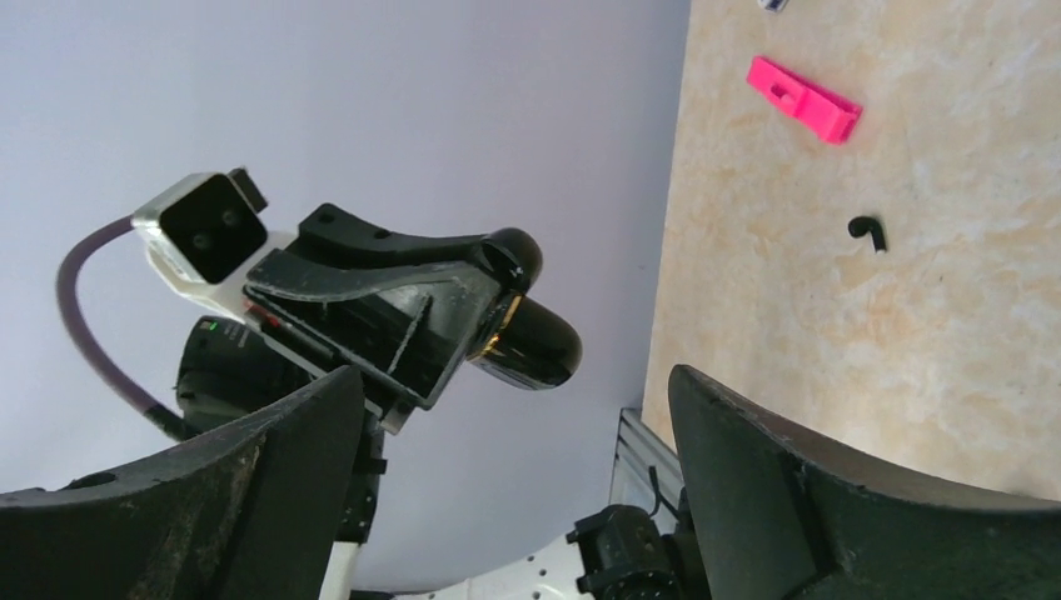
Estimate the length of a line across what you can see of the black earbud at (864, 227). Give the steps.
Physical size ≈ 2.7 cm
Edge pixels: (851, 219), (886, 240)
Size in the image = √((886 - 851)² + (240 - 219)²) = 41 px
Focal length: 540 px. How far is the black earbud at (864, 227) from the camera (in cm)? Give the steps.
Distance from the camera = focal length · physical size / size in the image = 540 · 2.7 / 41 = 35.6 cm
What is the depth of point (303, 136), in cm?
65.4
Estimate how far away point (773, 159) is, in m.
0.492
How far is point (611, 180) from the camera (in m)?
0.738
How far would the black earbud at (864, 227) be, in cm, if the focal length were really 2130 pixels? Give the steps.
Distance from the camera = focal length · physical size / size in the image = 2130 · 2.7 / 41 = 140.3 cm
